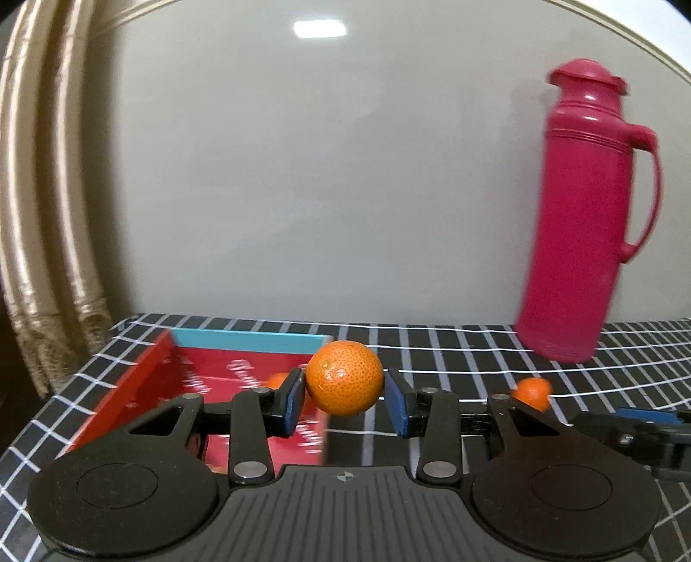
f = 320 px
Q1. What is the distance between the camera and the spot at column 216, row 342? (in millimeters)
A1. 304

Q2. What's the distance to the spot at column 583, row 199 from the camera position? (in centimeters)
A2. 27.3

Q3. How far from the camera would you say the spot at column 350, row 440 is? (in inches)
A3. 10.0

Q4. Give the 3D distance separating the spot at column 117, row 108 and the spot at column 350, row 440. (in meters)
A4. 0.603

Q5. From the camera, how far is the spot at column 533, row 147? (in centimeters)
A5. 35.9

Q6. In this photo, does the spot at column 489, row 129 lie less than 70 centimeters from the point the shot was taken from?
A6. yes

